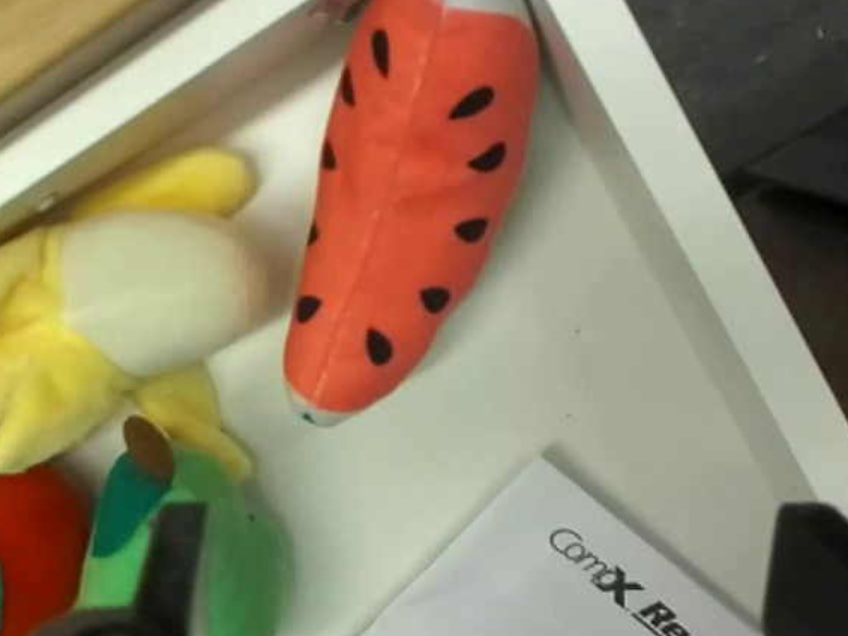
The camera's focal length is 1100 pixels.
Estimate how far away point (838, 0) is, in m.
0.913
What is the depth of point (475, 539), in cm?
35.4
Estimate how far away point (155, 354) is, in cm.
30.3
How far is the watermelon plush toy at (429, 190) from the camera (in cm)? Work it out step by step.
Physical size ≈ 5.1 cm
Edge pixels: (320, 161), (507, 212)
Size in pixels = sqrt((507 - 320)^2 + (212 - 161)^2) = 194 px
Distance from the camera = focal length * physical size / size in pixels = 1100 * 5.1 / 194 = 28.9 cm
